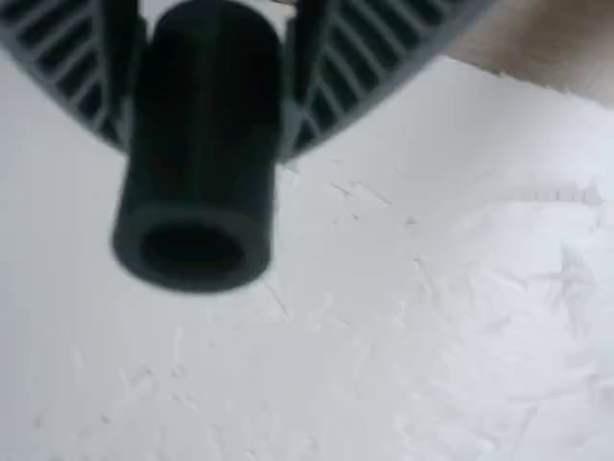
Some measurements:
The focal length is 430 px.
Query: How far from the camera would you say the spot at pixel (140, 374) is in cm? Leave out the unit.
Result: 27.5
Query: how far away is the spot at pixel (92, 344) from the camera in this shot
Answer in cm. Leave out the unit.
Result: 27.3
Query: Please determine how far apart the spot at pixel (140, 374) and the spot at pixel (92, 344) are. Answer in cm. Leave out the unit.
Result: 3.5
